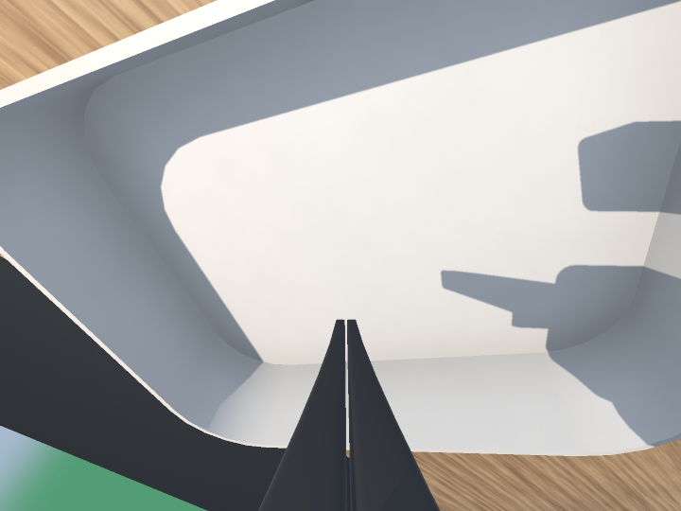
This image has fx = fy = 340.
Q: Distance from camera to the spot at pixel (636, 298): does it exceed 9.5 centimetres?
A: Yes.
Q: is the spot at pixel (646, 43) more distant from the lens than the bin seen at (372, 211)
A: No.
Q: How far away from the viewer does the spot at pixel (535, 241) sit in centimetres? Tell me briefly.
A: I'd say 17.3 centimetres.
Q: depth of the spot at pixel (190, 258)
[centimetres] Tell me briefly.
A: It's about 21.7 centimetres away.
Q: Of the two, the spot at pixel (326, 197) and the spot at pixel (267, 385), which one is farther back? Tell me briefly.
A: It would be the spot at pixel (267, 385).
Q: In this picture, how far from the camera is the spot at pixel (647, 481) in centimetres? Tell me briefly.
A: I'd say 31.4 centimetres.
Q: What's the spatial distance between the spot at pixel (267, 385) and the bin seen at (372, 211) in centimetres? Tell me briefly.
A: Approximately 16.9 centimetres.
